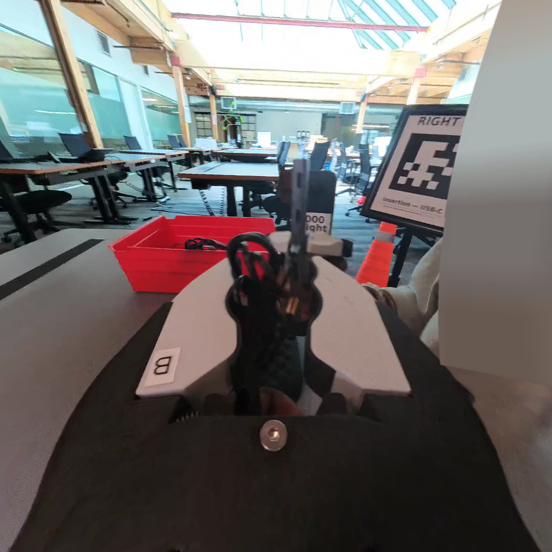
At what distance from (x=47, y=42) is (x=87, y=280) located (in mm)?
6785

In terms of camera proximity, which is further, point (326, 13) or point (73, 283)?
point (326, 13)

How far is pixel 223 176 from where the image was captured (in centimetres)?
171.3

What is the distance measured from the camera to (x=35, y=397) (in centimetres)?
27.0

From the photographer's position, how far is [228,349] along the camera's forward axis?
0.254ft

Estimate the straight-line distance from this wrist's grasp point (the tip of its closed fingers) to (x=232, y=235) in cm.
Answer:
46.2

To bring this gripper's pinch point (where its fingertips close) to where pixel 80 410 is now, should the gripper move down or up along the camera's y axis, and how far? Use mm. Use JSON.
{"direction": "down", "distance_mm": 39}

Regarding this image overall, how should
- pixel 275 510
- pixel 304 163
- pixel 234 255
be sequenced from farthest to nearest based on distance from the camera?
pixel 304 163 → pixel 234 255 → pixel 275 510

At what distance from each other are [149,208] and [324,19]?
543.7 cm

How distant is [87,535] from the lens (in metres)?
0.04

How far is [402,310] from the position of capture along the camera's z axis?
1.125ft

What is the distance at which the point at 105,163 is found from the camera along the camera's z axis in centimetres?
240.9

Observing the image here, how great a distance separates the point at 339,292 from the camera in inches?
4.17

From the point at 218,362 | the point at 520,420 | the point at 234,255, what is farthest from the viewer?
the point at 520,420

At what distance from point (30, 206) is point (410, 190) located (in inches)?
122.61

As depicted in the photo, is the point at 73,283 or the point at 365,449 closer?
the point at 365,449

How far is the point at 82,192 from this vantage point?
4532mm

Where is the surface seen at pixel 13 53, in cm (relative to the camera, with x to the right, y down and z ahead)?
(-425.4, -361.0, 376.0)

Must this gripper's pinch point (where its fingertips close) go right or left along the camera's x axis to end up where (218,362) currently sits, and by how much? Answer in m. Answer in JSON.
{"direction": "left", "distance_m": 0.017}

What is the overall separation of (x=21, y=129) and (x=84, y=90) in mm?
1496

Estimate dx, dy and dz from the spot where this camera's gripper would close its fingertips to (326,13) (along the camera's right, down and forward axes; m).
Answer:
(1.049, -5.447, 4.652)

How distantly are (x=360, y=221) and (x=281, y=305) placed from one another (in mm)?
3729

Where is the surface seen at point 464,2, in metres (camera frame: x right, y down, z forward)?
(3.396, -4.916, 4.167)

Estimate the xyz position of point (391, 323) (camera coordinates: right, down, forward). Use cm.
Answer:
(4.4, 1.8, 8.8)

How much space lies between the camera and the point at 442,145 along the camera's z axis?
1.933 feet

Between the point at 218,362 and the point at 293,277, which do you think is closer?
the point at 218,362

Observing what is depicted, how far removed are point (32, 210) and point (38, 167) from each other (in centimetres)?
61.4
